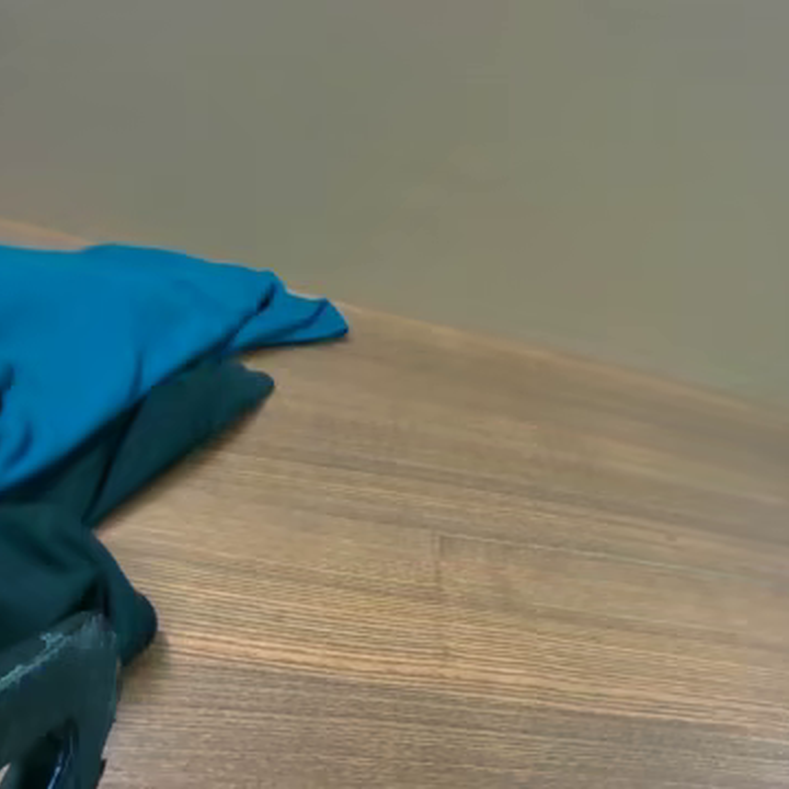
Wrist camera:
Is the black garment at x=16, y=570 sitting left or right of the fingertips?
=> Left
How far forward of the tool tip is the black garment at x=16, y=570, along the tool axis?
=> 0.124 meters
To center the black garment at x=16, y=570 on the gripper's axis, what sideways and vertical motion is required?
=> 0.158 meters left, 0.092 meters down
